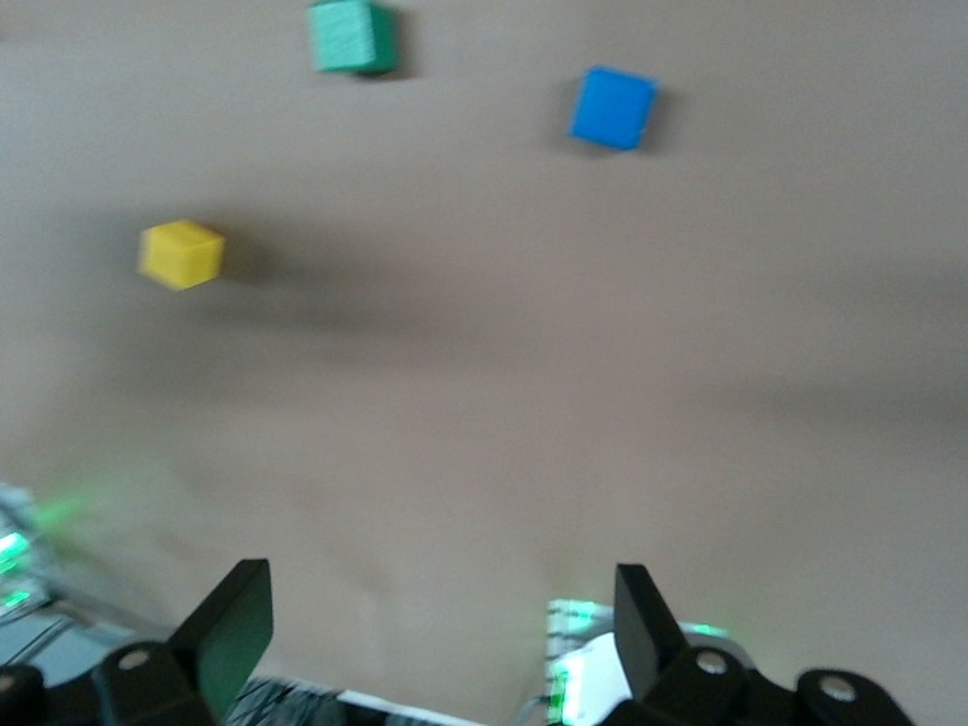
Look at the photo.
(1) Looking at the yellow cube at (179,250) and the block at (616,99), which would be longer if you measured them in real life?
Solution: the yellow cube
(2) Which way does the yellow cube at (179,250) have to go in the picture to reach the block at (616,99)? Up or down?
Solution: up
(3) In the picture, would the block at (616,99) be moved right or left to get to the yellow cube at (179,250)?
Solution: left
